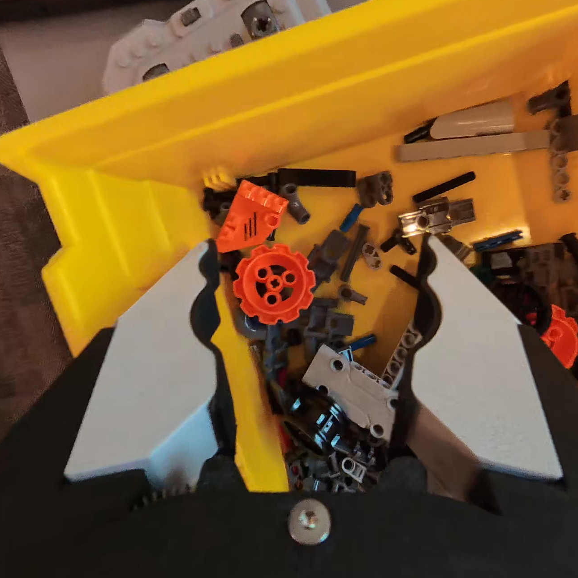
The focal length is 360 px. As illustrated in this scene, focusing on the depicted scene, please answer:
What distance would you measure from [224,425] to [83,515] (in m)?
0.027

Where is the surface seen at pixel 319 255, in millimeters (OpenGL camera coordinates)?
(17, 18, -187)

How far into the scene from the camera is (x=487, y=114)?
0.514ft

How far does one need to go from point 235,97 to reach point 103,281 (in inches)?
2.74

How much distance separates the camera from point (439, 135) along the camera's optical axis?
162 millimetres

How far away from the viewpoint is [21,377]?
1.121 m

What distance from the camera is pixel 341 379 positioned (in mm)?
180

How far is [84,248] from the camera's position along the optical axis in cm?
11.6

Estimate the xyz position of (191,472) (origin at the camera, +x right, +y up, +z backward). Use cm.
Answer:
(-1.8, -3.5, -7.4)

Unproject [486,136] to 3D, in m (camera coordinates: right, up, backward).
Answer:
(0.094, 0.072, -0.159)

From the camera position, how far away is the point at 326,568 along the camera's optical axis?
0.156ft

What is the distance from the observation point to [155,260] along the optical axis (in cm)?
14.5

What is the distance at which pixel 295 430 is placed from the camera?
19.4 centimetres

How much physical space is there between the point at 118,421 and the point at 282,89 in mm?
92

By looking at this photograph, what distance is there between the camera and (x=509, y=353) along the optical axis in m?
0.077

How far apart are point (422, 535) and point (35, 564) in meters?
0.053

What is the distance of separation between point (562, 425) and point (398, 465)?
3.2 centimetres
